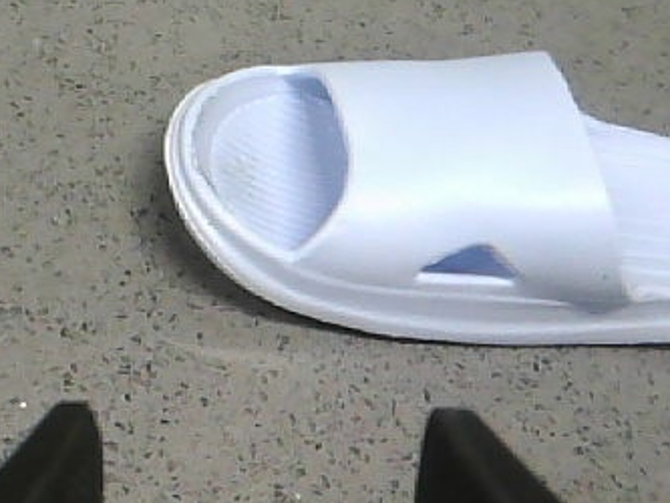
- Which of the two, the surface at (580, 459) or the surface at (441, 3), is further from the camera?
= surface at (441, 3)
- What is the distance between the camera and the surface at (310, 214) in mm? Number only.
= 286
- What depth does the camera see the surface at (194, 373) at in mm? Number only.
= 272
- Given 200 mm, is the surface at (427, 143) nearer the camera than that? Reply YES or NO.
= NO
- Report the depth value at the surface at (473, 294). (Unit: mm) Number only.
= 293
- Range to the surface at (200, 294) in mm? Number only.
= 287
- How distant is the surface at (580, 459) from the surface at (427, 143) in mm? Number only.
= 104
